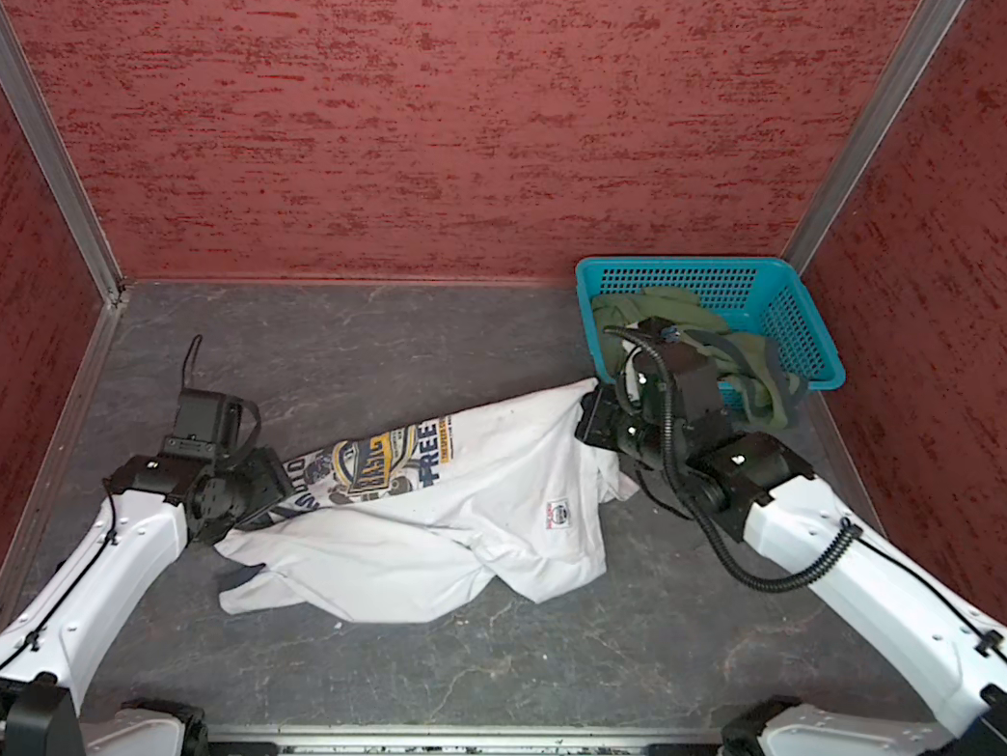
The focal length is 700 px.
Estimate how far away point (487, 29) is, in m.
0.912
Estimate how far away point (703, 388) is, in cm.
60.2
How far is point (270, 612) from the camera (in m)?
0.868
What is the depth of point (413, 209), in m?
1.144
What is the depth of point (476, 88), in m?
0.977
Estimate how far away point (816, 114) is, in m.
1.022
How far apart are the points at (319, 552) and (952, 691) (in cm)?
63.9
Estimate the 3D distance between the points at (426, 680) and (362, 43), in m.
0.808
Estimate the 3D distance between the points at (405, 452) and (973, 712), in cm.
61.4
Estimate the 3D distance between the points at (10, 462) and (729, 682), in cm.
98.2
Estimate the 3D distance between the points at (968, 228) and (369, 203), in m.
0.807
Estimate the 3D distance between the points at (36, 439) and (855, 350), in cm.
125.3
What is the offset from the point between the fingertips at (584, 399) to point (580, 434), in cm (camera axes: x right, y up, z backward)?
-2.8, -3.0, 10.0
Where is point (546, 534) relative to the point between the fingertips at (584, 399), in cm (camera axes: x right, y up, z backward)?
-4.2, -16.4, -1.4
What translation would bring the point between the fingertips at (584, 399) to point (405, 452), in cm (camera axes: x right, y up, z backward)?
-21.3, -7.6, -9.3
